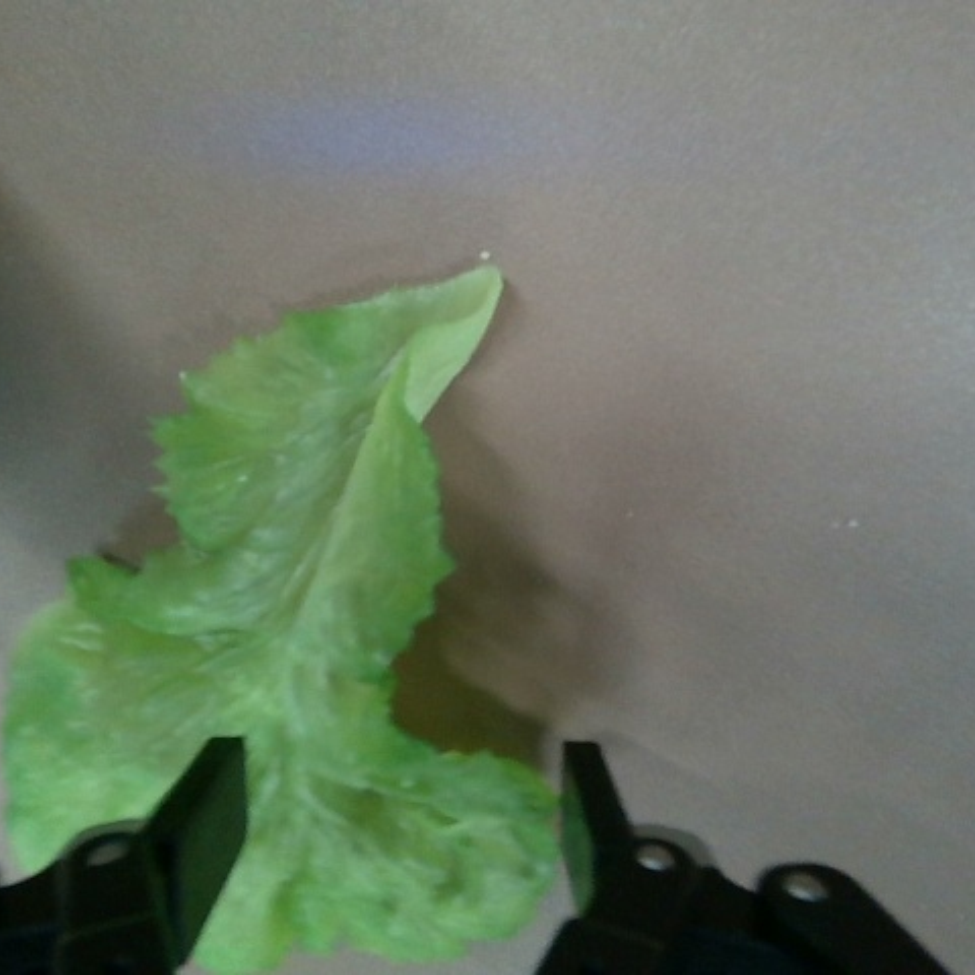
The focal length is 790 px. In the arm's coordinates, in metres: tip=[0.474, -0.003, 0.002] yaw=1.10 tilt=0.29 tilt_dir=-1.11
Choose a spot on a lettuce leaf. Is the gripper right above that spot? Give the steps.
Lettuce leaf: at (295, 669)
Going straight down, the gripper lands at: (408, 776)
Gap right in the picture ≈ -0.017 m
Gap up in the picture ≈ 0.033 m
Picture right, in the arm's axes = (cos(yaw), sin(yaw)) = (cos(1.10), sin(1.10)) = (0.454, 0.891)
Picture up, in the arm's axes = (-sin(yaw), cos(yaw)) = (-0.891, 0.454)
Move = gap right × picture right + gap up × picture up = -0.017 × (0.454, 0.891) + 0.033 × (-0.891, 0.454) = (-0.037, 0.000) m
Goal = tip + move = (0.474, -0.003) + (-0.037, 0.000) = (0.437, -0.003) m
Length of the move = √((-0.037)² + 0.000²) = 0.037 m
Lined up (within 0.02 m)? 0.037 ≥ 0.02, so no
